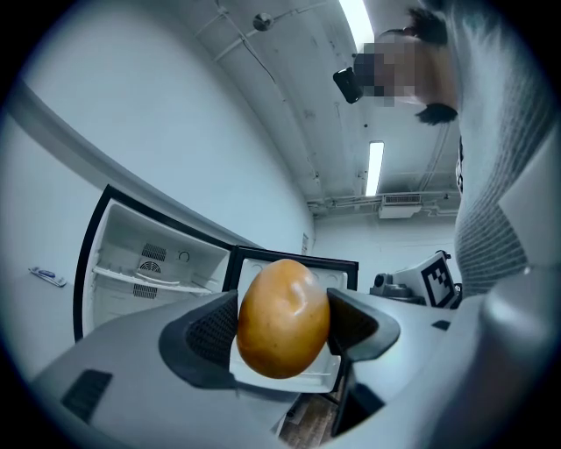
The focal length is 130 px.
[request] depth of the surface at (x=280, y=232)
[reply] about 2.12 m
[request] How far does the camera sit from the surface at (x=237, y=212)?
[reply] about 1.34 m
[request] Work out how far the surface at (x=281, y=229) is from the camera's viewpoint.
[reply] about 2.15 m
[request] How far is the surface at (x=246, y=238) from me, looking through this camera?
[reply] about 1.46 m
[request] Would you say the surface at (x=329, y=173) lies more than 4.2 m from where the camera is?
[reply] no
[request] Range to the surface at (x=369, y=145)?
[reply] about 1.41 m
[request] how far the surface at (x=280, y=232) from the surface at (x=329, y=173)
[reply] about 1.63 m
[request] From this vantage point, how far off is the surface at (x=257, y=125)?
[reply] about 1.63 m
